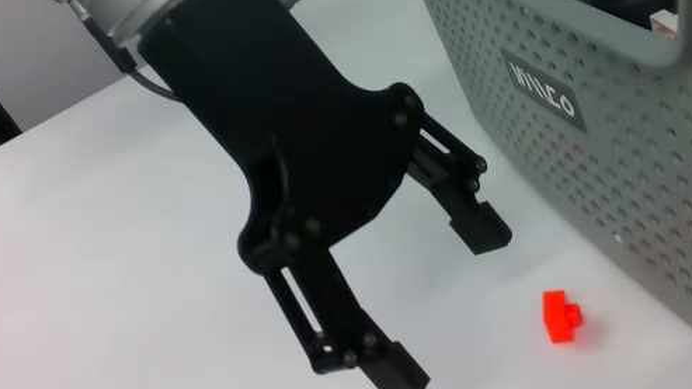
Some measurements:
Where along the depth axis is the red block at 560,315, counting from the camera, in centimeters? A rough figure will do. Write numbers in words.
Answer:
Thirty-six centimetres
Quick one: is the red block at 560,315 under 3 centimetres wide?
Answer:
Yep
